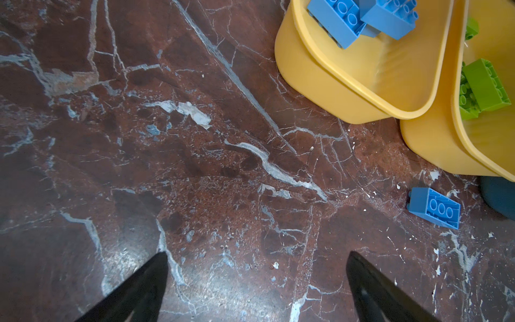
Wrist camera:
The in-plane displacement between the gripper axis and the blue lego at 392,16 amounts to 6 in to the right and 5 in up.
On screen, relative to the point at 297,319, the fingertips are higher.
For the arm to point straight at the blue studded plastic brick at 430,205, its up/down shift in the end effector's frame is 2 in down.
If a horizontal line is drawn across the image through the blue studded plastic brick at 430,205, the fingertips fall below it.
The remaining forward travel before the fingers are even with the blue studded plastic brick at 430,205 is 4 in.
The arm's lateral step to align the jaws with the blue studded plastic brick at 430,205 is 8 in to the right.
